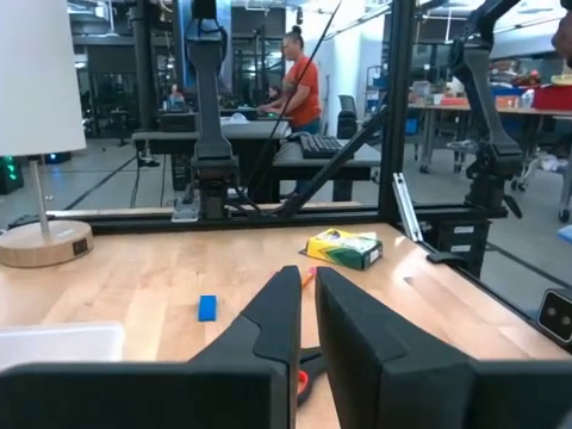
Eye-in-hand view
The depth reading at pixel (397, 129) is 0.76 m.
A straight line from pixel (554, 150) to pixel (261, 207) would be 4.14 m long.
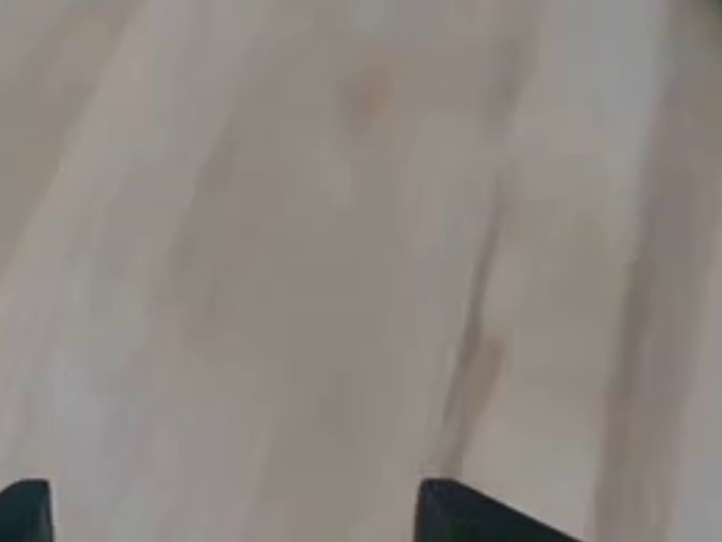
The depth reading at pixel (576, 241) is 0.32 m.
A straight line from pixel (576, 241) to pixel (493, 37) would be 0.09 m long.
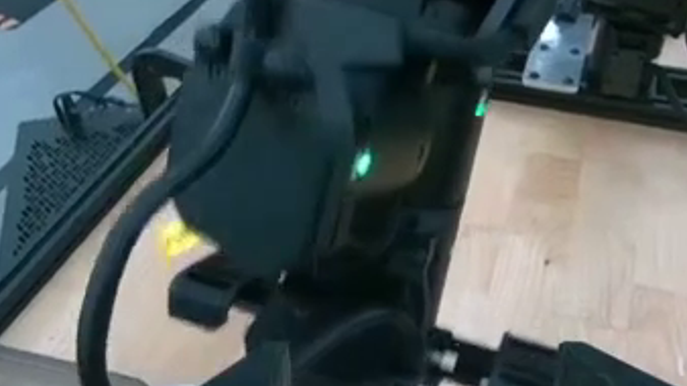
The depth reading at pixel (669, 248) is 0.47 m.
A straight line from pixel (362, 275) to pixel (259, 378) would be 0.15 m long.
